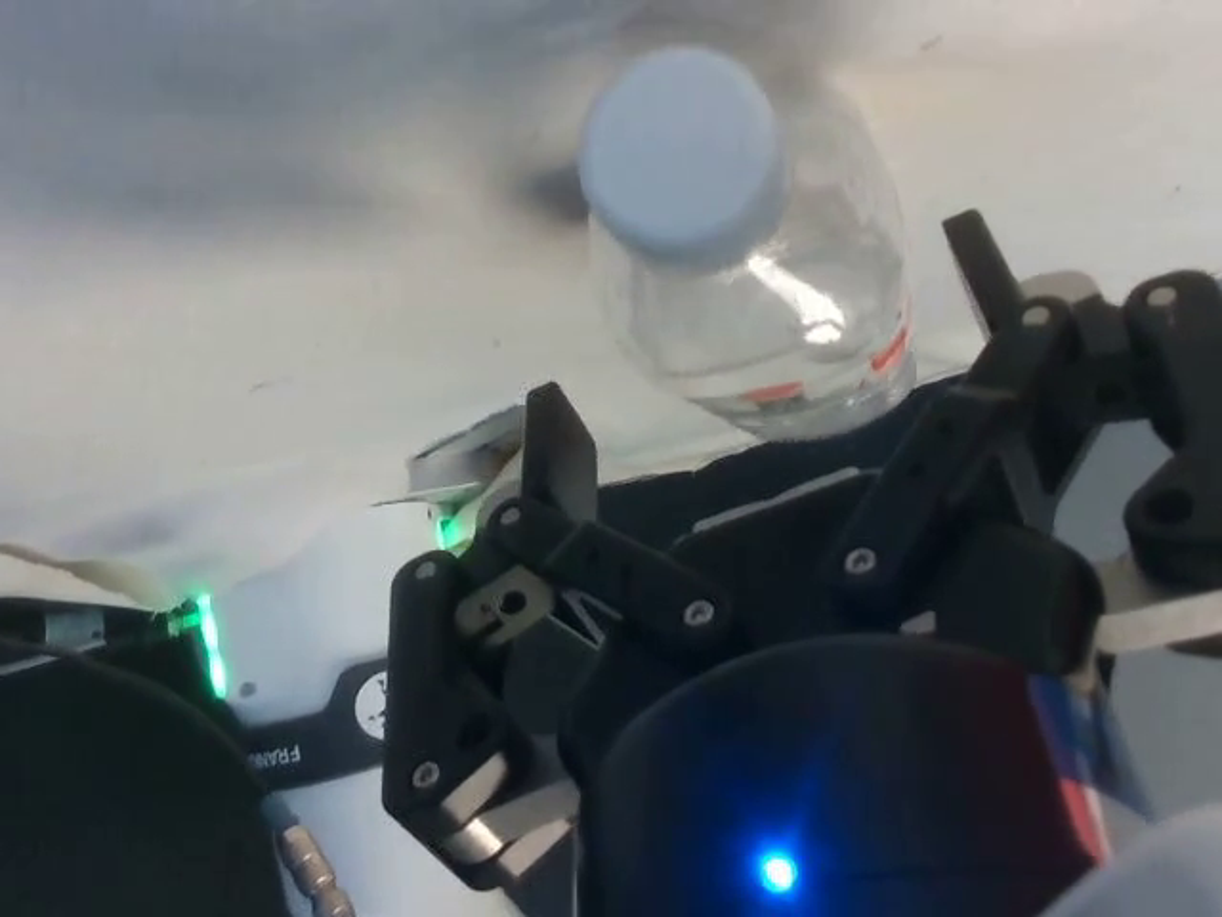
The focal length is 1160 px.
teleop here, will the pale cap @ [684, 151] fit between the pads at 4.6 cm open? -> Yep
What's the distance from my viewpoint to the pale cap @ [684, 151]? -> Approx. 17.7 cm
